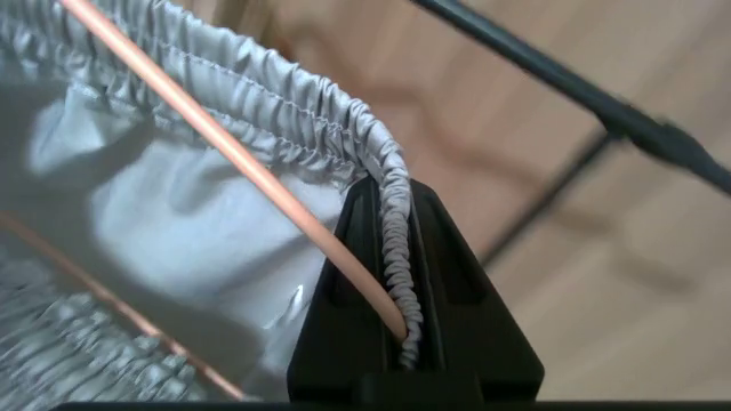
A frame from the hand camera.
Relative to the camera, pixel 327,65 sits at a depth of 0.512m.
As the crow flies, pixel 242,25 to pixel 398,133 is 0.261m.
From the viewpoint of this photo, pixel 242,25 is 0.504m away.
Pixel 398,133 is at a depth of 0.555m.
